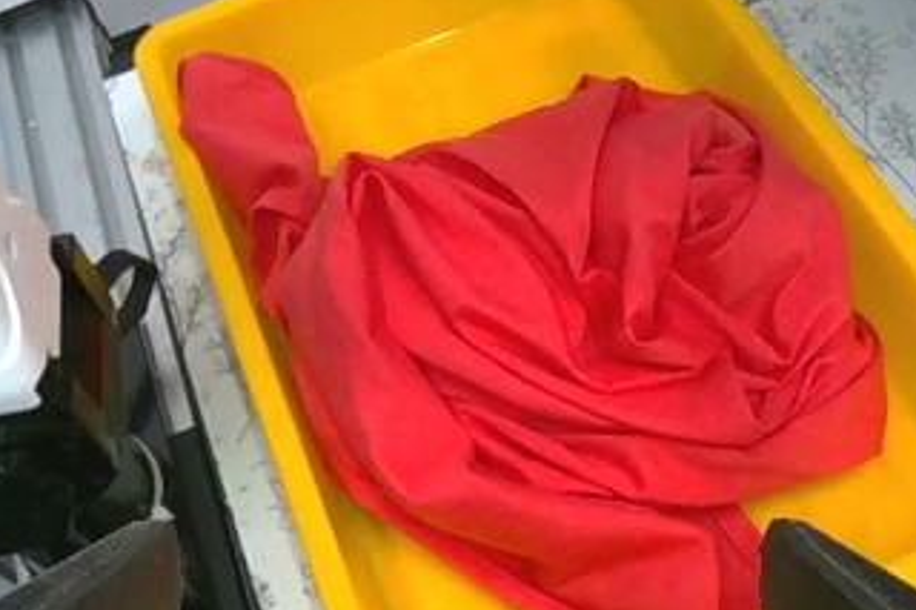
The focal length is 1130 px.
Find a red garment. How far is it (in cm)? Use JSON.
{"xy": [573, 327], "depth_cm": 40.4}
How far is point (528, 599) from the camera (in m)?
0.41
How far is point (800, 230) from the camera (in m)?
0.40
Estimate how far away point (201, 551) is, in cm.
46.1
